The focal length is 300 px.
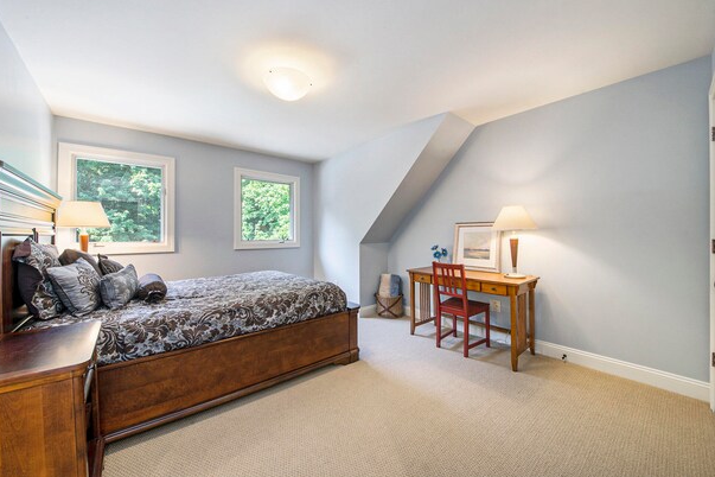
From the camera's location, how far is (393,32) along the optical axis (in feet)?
6.06

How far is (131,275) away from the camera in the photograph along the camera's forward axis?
2.17 metres

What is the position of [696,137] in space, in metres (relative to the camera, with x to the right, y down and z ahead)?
(2.43, -0.73, 2.17)

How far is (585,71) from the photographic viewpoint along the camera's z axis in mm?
2315

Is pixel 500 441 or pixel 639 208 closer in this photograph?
pixel 500 441

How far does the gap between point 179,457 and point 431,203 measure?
3415 mm

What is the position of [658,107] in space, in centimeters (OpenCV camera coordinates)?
(231, -101, 231)

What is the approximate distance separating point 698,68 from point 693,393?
7.58ft

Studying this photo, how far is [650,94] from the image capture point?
234 centimetres

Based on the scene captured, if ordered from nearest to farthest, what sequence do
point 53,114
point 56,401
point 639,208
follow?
point 56,401
point 639,208
point 53,114

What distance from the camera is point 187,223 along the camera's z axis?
3795mm

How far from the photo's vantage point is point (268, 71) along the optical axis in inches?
86.9

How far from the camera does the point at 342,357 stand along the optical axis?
2.69m

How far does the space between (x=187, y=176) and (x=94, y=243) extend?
1232 mm

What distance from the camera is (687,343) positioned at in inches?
87.3

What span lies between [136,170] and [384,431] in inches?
148

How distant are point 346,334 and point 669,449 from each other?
6.91 ft

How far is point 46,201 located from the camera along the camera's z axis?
235 cm

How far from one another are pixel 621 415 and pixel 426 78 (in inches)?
107

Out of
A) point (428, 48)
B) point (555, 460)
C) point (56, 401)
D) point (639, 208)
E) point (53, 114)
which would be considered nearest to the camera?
point (56, 401)

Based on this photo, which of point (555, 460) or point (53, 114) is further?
point (53, 114)

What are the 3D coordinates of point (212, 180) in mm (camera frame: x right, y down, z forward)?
(-1938, -772, 3984)

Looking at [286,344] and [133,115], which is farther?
[133,115]
